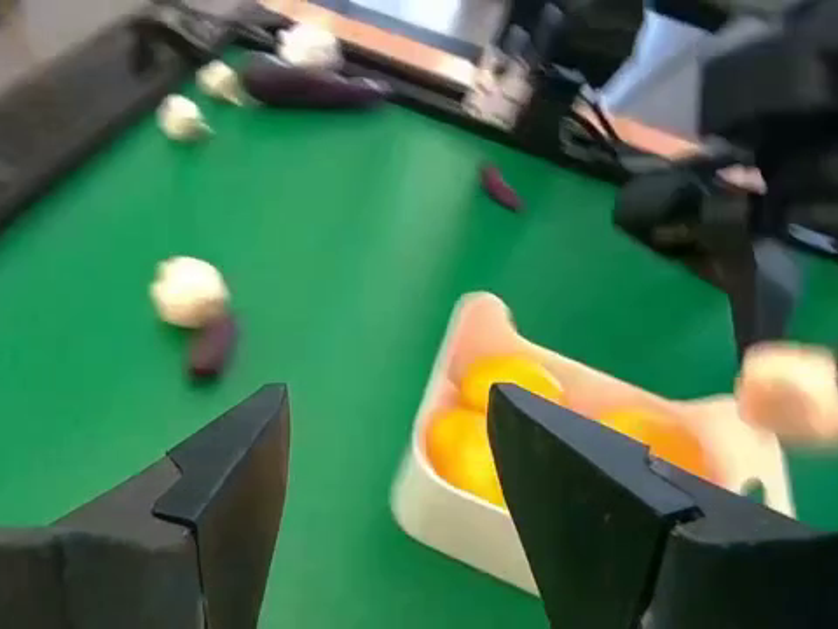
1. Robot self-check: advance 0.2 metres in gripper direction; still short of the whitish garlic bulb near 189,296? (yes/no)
Yes
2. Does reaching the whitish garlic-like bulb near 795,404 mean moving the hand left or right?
Right
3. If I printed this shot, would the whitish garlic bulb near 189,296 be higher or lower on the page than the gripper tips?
Higher
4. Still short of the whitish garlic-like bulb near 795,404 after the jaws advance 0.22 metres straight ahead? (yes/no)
No
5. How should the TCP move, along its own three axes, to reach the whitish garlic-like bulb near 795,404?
0.162 metres right / 0.047 metres down / 0.093 metres forward
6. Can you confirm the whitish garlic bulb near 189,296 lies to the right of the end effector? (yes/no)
No
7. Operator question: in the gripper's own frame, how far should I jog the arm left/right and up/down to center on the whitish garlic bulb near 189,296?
0.108 metres left / 0.055 metres down
